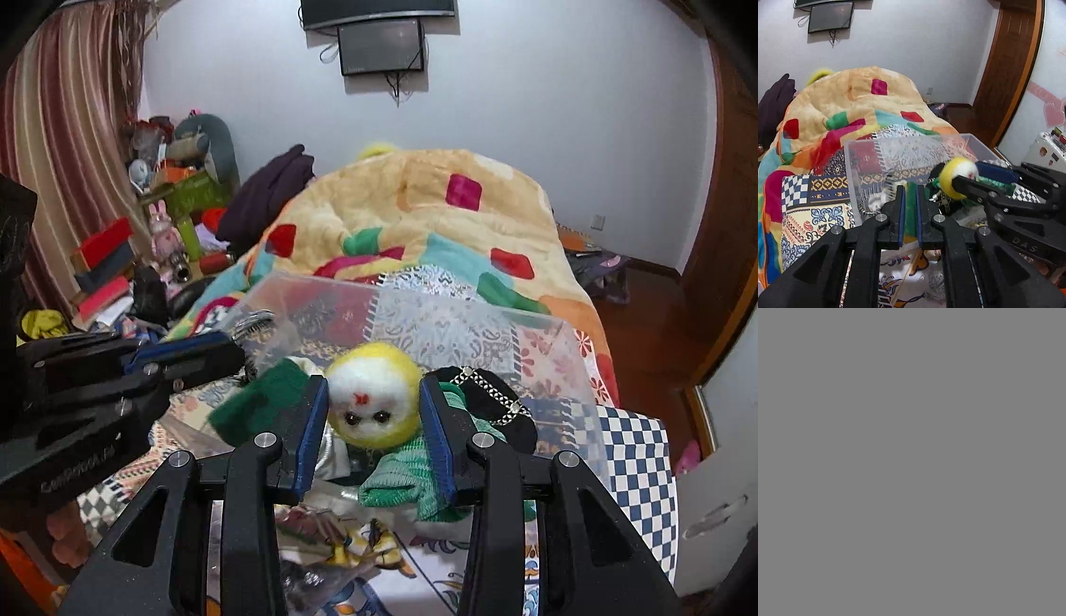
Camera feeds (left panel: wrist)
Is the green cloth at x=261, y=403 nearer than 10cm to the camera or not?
nope

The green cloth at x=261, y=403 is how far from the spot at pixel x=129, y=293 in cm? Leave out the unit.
91.2

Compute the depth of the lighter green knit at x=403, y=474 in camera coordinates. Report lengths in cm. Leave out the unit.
9.8

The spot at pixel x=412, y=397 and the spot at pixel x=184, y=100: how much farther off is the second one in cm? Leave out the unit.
110.4

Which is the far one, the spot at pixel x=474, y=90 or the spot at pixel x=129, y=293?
spot at pixel x=474, y=90

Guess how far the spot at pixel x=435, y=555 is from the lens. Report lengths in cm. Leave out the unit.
12.9

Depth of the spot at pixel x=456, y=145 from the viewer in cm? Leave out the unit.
123.7

